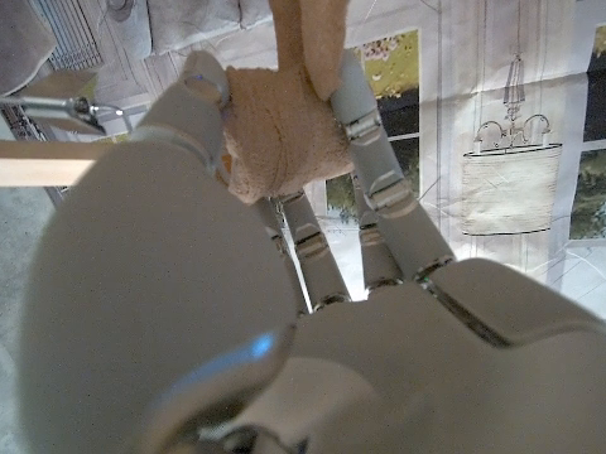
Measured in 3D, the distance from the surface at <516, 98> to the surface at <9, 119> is 38.6 in.
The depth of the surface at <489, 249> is 16.7 in.
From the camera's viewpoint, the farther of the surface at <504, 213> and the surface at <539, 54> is the surface at <504, 213>.
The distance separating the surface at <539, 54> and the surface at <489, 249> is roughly 9.2 in.
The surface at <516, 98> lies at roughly 14.6 in from the camera.
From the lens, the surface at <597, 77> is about 13.9 in away.
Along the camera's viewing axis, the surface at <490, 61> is 14.5 in out.
